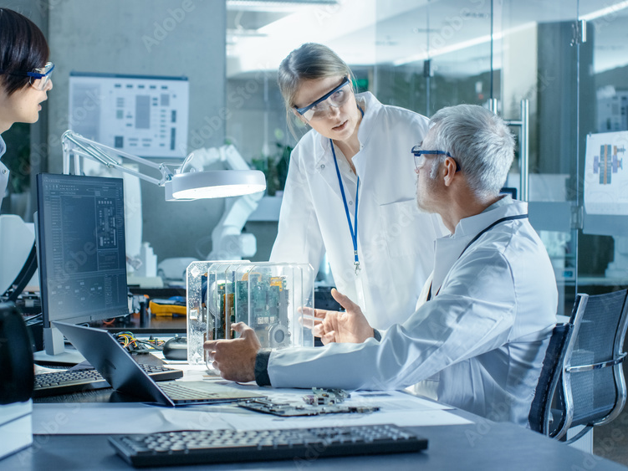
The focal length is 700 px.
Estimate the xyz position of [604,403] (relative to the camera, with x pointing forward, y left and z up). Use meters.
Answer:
(1.98, -0.80, -0.47)

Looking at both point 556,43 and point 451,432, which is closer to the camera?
point 451,432

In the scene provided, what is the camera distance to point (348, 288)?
246 cm

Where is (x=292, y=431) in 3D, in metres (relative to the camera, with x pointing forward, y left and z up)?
(1.09, 0.03, -0.31)

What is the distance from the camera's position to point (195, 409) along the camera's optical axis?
128cm

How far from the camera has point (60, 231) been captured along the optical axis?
169cm

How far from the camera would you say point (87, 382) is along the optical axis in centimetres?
148

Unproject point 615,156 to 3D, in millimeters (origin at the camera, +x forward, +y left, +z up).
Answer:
(3330, -1402, 367)

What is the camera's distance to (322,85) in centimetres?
210

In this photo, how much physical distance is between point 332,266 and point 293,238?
0.18 meters

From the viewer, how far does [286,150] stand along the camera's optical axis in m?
4.82

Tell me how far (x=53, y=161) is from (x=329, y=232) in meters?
2.38

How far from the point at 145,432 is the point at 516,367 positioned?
2.72ft

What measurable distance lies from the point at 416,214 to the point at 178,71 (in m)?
2.50

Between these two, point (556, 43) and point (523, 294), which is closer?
point (523, 294)

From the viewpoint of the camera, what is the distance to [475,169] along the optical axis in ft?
5.46

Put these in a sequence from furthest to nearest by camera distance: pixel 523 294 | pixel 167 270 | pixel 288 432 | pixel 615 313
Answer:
pixel 167 270, pixel 615 313, pixel 523 294, pixel 288 432

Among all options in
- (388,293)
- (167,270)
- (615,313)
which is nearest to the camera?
(615,313)

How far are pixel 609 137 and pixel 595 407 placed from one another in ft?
5.97

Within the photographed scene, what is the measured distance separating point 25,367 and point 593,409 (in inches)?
60.0

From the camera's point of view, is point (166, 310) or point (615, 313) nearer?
point (615, 313)

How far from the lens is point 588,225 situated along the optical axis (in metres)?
3.49

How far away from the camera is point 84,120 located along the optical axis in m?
4.16
